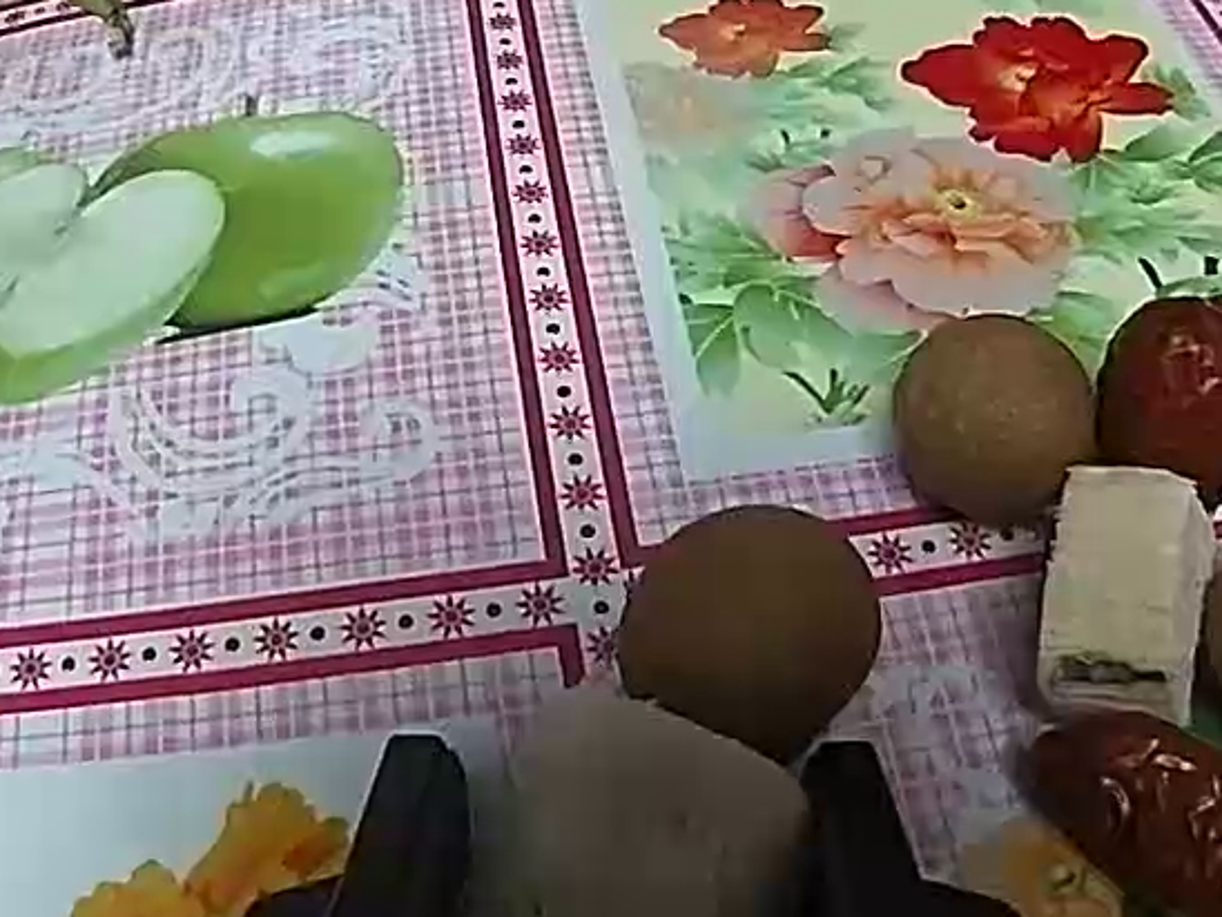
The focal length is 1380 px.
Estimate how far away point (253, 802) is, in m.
0.130
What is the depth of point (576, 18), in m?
0.204
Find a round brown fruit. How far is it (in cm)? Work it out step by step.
Pixel: (752, 614)
Endpoints: (640, 569), (868, 670)
Size in pixels = √((868 - 640)² + (670 - 569)²) = 249 px
Real size ≈ 2.3 cm
Depth = focal length × real size / size in pixels = 1380 × 2.3 / 249 = 12.7 cm
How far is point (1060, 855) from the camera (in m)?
0.127
